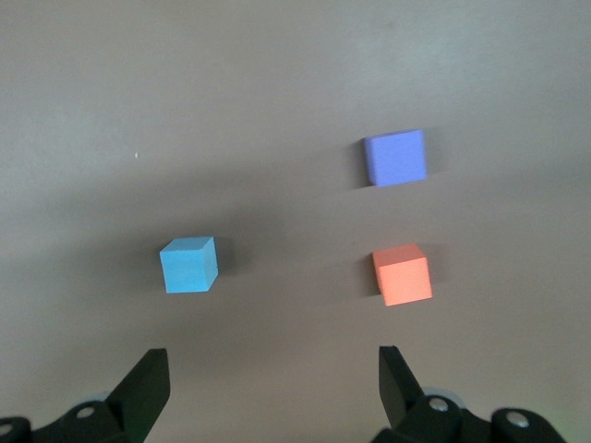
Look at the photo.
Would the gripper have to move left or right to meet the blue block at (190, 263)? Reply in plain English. The blue block at (190, 263) lies to the gripper's left.
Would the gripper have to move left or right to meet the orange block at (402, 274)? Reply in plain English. The orange block at (402, 274) lies to the gripper's right.
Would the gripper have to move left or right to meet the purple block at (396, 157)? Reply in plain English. The purple block at (396, 157) lies to the gripper's right.
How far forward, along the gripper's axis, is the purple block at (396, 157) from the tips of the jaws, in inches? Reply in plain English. Depth-wise, along the approach, the purple block at (396, 157) lies in front of the fingers by 11.0 inches.
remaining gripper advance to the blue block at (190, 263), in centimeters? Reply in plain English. In the pointing direction, the distance still to close between the jaws and the blue block at (190, 263) is 31.2 centimeters.
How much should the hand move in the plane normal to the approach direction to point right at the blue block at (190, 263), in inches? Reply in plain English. To center the blue block at (190, 263) on the tool axis, the gripper moves 5.1 inches to the left and 1.2 inches down.
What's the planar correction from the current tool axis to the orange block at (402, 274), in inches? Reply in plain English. The sideways and vertical offset from the gripper's axis to the orange block at (402, 274) is 6.0 inches to the right and 1.8 inches down.
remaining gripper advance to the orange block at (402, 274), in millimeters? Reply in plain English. Moving straight along its axis, the tool tip reaches the level of the orange block at (402, 274) after 306 millimeters.
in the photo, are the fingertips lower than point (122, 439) No.
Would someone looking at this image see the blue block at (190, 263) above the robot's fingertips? Yes.
